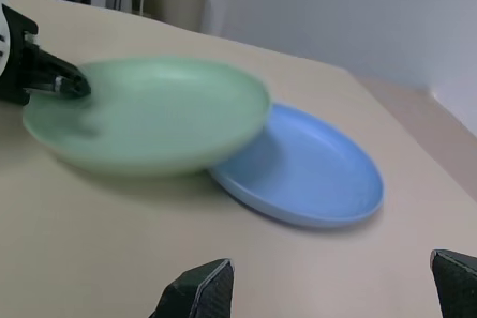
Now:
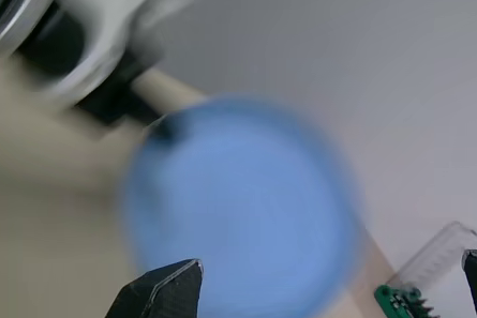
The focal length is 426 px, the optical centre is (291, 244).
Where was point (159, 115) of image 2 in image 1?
moved
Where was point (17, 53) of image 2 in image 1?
moved
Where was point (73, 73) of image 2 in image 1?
moved
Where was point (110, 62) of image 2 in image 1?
moved
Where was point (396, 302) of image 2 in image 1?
out of view
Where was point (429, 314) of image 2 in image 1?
out of view
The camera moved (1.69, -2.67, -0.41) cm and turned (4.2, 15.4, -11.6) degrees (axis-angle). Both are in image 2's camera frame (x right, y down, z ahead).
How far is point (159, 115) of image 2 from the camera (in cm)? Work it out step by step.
Match in image 1: it moved, so can't triangulate
Estimated depth ≈ 28.3 cm
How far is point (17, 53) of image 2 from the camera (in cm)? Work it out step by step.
Match in image 1: it moved, so can't triangulate
Estimated depth ≈ 19.1 cm
